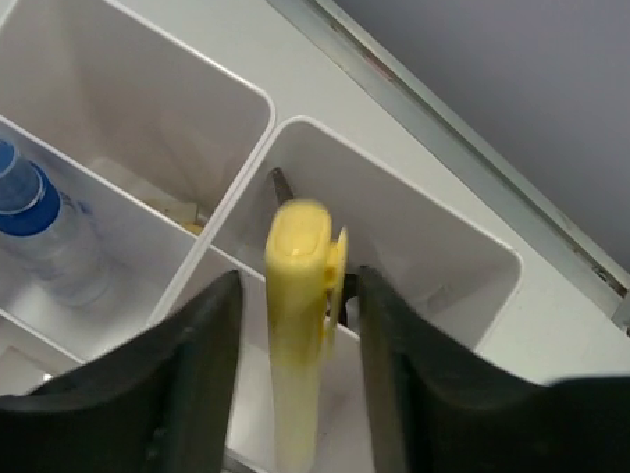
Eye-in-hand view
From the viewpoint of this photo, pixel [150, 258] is 21.6 cm away.
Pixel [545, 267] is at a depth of 34.0 cm.
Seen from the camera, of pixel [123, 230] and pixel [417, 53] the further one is pixel [417, 53].
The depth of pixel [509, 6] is 30.9 cm.
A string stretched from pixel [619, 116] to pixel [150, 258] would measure 26.8 cm.
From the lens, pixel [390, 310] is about 11.3 cm away.
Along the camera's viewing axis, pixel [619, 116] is 30.9 cm out.
